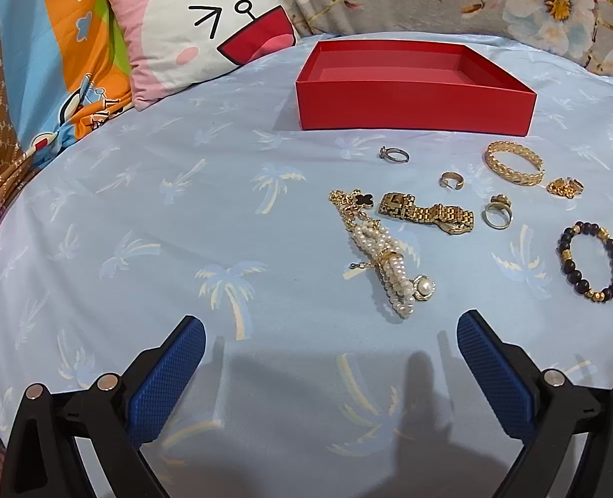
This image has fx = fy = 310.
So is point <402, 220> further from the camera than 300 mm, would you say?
No.
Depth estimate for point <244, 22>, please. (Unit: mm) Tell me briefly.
About 445 mm.
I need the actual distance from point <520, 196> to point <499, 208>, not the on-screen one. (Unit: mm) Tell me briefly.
The distance is about 29 mm.
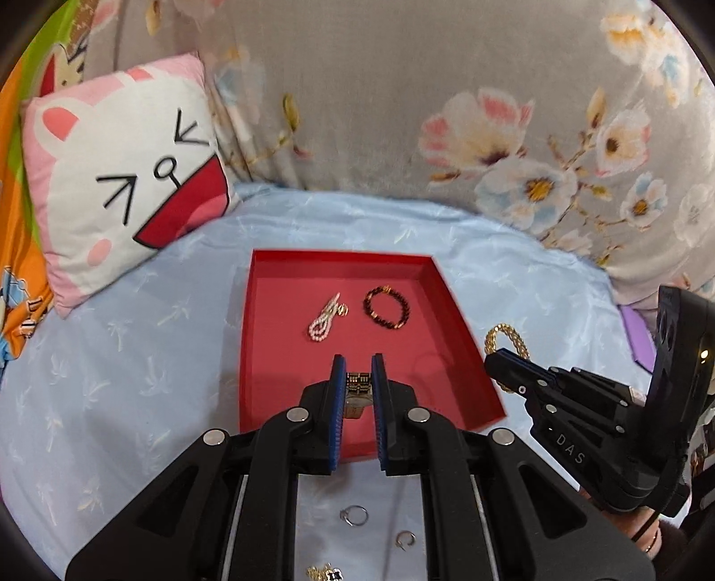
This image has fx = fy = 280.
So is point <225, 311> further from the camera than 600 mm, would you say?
No.
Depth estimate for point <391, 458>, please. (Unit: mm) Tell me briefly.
About 61 mm.
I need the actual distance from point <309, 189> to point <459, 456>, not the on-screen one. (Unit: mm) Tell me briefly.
The distance is about 515 mm.
